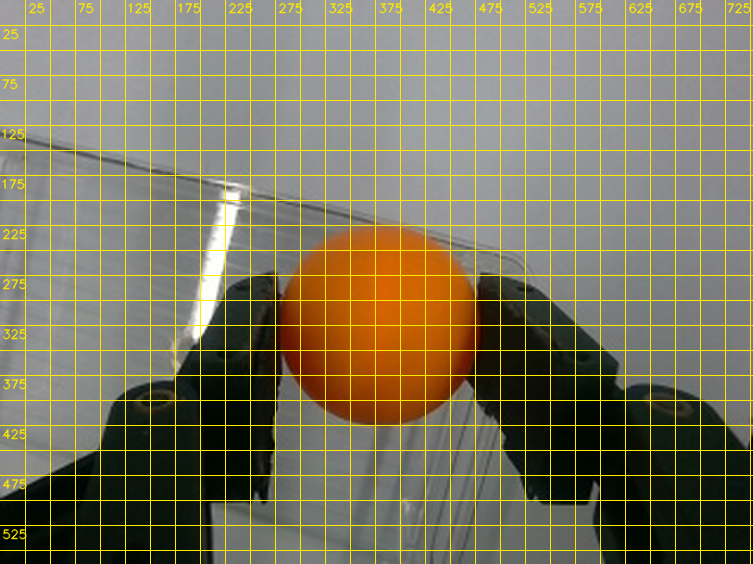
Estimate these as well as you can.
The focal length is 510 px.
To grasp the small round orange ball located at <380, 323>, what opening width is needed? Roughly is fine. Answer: The width of the small round orange ball located at <380, 323> is 0.03 meters.
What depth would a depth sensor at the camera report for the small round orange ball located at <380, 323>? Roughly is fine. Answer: From where the picture was taken, the small round orange ball located at <380, 323> is about 0.08 meters away.
